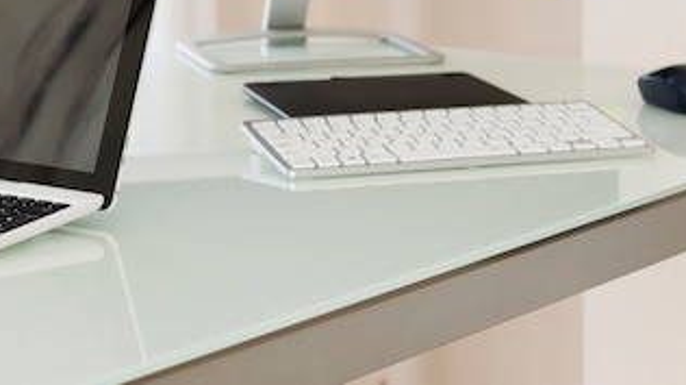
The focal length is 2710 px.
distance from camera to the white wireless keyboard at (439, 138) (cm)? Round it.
180 centimetres
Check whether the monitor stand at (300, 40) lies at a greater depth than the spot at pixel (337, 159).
yes
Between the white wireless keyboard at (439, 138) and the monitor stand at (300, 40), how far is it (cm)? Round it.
45 centimetres
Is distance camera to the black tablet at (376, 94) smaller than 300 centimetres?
yes
